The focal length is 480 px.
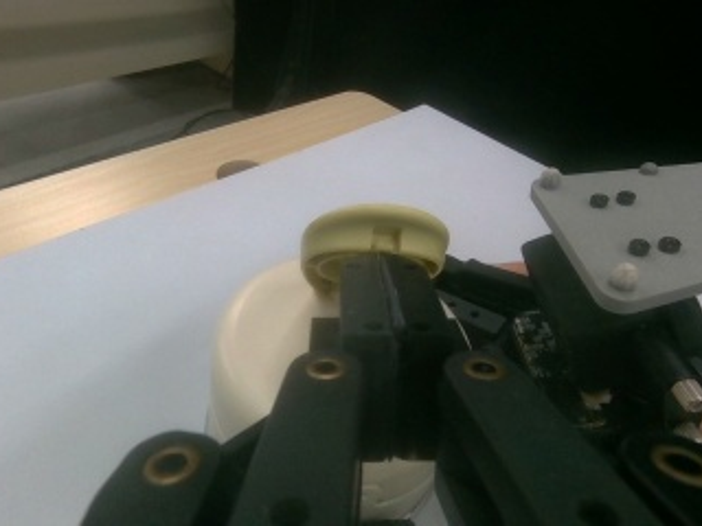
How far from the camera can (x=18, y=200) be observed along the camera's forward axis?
13.79 inches

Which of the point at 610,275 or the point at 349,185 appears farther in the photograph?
the point at 349,185

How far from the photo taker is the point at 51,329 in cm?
25.1

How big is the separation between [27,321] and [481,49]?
2.386 ft

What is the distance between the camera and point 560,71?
0.650m

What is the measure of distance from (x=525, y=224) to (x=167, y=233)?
28.8 centimetres

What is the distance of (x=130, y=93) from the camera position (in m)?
1.774

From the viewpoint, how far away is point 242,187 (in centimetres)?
37.6

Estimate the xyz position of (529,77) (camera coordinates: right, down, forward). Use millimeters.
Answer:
(254, -265, 688)

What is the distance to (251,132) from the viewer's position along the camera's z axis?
482 mm

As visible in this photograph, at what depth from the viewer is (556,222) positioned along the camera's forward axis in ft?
0.411

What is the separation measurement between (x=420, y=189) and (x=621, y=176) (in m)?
0.288

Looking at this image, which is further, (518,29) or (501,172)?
(518,29)

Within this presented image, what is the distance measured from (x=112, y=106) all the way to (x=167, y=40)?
39.3cm

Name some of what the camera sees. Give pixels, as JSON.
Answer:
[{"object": "pale yellow round cap", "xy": [376, 244]}]

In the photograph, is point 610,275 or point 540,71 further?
point 540,71

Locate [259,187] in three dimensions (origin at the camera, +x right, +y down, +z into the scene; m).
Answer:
(-0.074, -0.061, 0.381)

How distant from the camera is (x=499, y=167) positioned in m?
0.477
